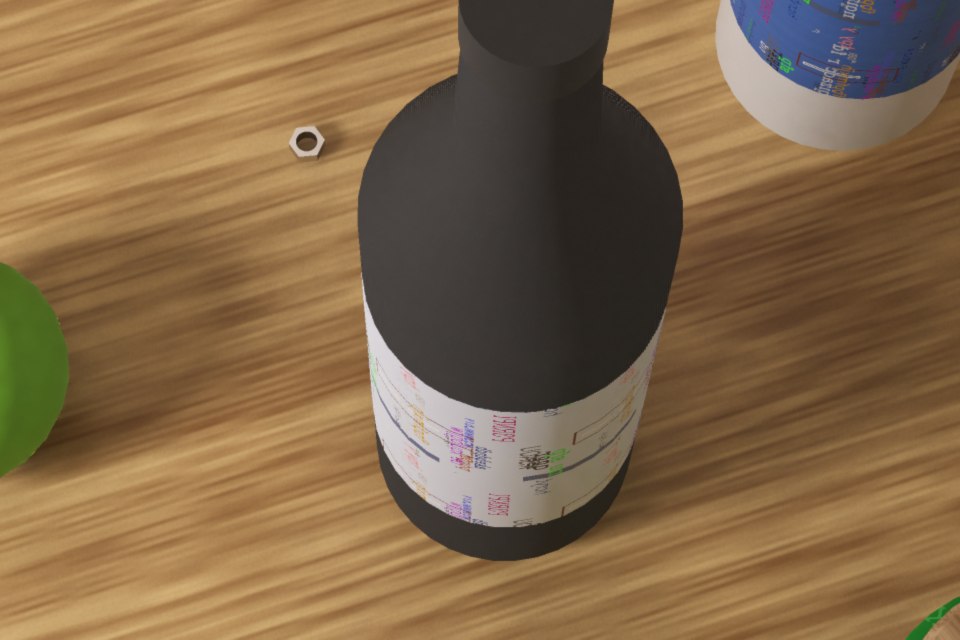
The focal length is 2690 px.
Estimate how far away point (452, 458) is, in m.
0.698
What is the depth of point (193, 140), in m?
0.833
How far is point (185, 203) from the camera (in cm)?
82.6
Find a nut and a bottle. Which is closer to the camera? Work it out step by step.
Nut: pixel (306, 134), depth ≈ 83.1 cm
Bottle: pixel (515, 282), depth ≈ 59.4 cm
Depths: 59.4 < 83.1
Closer to the camera: bottle
